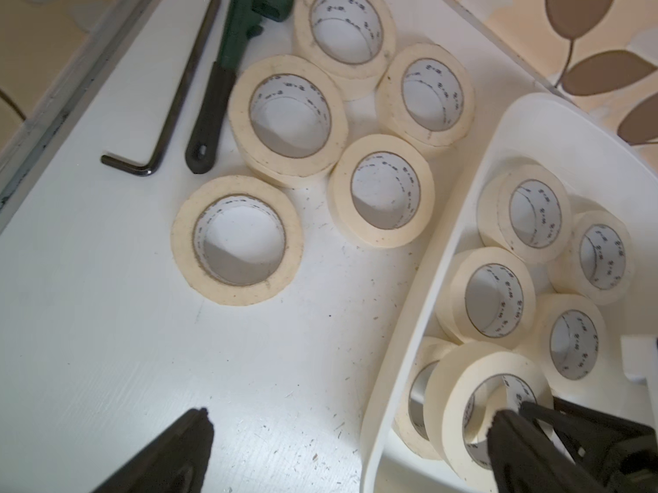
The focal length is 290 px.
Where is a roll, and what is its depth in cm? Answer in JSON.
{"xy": [380, 190], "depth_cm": 34.9}
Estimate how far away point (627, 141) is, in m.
0.480
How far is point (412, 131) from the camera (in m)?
0.324
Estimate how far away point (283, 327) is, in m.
0.308
